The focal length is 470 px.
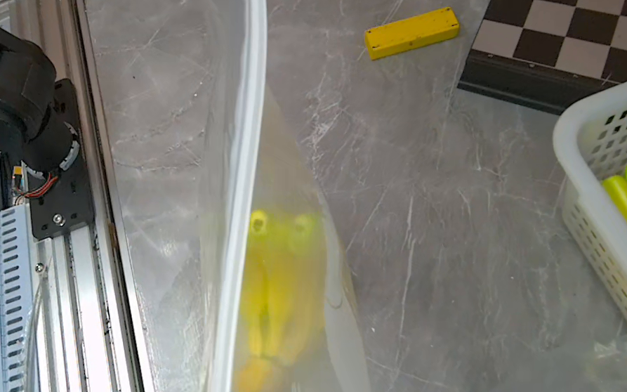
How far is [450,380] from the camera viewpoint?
40.8 cm

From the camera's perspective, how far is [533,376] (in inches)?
16.13

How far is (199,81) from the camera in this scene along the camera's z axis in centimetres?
55.5

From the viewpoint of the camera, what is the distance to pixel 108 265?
1.495 feet

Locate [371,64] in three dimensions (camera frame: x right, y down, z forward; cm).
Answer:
(5.6, -13.3, 55.3)

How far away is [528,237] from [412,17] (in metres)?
0.263

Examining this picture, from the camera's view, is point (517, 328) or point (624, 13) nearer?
point (517, 328)

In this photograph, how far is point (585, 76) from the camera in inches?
19.20

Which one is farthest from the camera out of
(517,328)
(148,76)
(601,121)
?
(148,76)

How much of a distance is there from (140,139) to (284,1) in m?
0.243

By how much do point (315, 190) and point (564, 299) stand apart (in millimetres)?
224

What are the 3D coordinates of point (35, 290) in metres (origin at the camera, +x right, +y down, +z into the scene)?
(-0.291, 0.092, 0.442)

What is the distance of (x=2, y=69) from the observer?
1.291 feet

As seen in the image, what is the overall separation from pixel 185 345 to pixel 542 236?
0.329m

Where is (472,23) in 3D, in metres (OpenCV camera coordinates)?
(0.163, -0.173, 0.571)

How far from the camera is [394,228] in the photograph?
468mm

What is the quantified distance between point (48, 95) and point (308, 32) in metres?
0.304

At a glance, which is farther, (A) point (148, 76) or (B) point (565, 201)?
(A) point (148, 76)

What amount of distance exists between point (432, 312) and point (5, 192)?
0.470m

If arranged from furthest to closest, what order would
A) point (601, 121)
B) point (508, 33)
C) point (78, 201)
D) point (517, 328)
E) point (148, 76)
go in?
1. point (148, 76)
2. point (508, 33)
3. point (78, 201)
4. point (517, 328)
5. point (601, 121)

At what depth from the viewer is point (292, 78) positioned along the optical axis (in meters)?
0.550

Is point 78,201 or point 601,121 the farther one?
point 78,201

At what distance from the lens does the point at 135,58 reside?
1.891 feet
